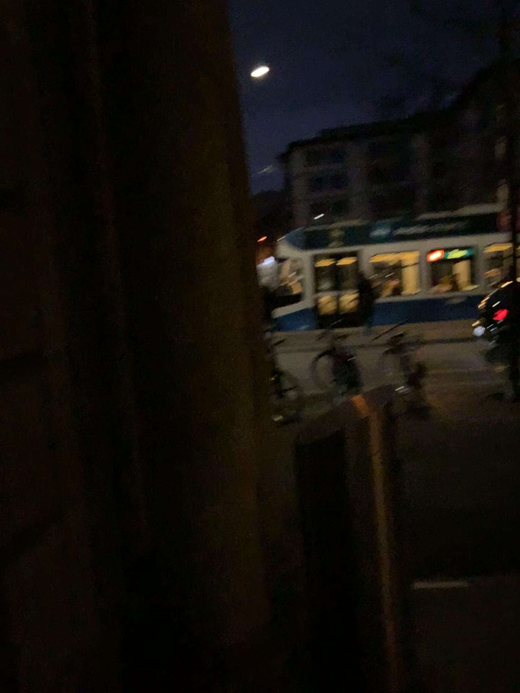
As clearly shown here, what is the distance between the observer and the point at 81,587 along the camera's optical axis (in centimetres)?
204

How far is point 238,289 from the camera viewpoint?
2000 millimetres

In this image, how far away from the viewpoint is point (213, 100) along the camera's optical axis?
1.90m

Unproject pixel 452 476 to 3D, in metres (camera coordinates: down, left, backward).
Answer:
(1.09, -1.54, -4.61)

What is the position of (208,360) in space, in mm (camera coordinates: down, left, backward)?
(69, 163, -1882)

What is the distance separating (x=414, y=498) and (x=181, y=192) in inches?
124

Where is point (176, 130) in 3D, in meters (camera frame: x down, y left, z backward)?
(-0.65, 0.26, -1.81)

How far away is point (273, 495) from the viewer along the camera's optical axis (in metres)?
2.67

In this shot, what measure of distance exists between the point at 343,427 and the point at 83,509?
0.99m

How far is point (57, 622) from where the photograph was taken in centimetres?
188

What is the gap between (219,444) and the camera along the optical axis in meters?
1.91

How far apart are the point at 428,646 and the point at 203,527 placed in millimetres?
1039

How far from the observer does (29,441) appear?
1798 millimetres

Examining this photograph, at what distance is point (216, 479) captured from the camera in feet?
6.29

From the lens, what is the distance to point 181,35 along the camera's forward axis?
71.9 inches
